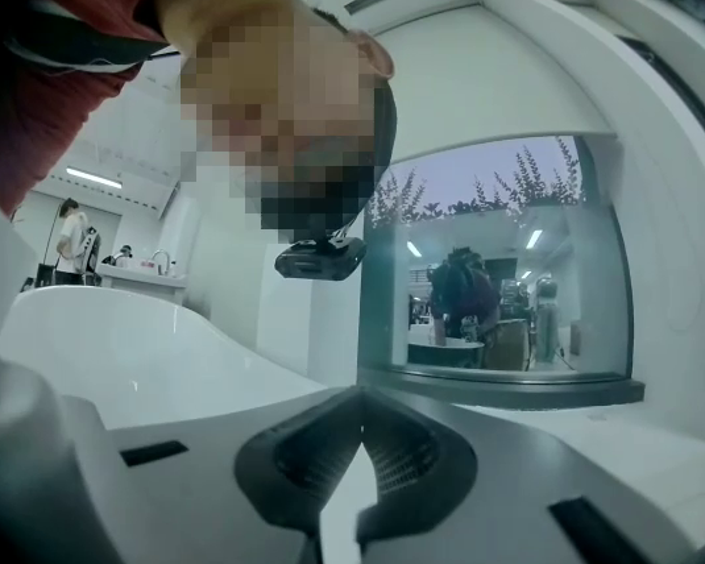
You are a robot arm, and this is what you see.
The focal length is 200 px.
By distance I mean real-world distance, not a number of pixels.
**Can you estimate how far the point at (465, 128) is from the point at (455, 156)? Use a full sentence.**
From the point at (455, 156) to the point at (465, 128) it is 88 mm.

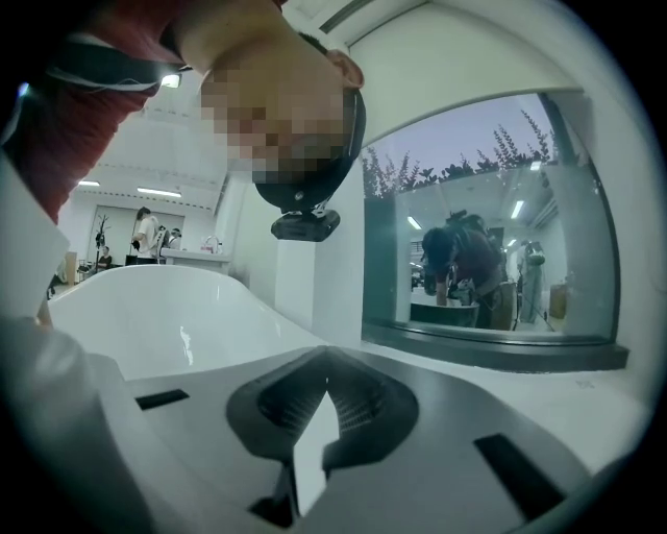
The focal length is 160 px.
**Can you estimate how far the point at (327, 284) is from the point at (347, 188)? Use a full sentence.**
From the point at (347, 188) to the point at (327, 284) it is 301 mm.

